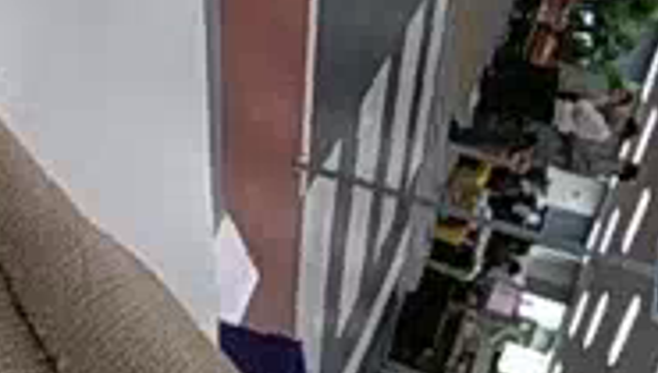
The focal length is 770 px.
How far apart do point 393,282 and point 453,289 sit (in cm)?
148.0

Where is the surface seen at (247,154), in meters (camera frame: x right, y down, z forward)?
(-0.336, -0.129, 3.109)

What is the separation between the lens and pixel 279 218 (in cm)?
377.6

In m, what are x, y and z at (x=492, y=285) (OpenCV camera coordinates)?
(1.791, 1.107, 9.448)

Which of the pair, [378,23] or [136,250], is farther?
[378,23]

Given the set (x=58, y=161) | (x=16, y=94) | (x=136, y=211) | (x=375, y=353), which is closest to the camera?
(x=16, y=94)

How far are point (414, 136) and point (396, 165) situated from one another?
0.492 metres

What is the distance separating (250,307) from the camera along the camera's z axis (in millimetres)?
3761

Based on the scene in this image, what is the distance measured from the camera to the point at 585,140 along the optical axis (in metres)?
7.580

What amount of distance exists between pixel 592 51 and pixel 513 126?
2604 mm

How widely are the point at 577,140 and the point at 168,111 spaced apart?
7509mm

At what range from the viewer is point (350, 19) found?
3.891 m

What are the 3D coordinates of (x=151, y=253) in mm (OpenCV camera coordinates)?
(-113, 43, 484)

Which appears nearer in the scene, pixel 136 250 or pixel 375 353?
pixel 136 250

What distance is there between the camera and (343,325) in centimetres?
589.2

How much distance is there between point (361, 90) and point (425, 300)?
15.361ft

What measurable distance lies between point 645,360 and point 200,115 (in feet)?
25.814

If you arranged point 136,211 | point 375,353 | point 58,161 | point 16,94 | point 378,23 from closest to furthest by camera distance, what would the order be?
point 16,94 < point 58,161 < point 136,211 < point 378,23 < point 375,353

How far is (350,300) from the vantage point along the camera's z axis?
5.926 metres

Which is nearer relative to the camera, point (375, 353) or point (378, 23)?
point (378, 23)

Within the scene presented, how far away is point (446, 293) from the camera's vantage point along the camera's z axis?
8.731 meters

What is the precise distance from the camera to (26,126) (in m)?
0.318

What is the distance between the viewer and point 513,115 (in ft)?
27.169
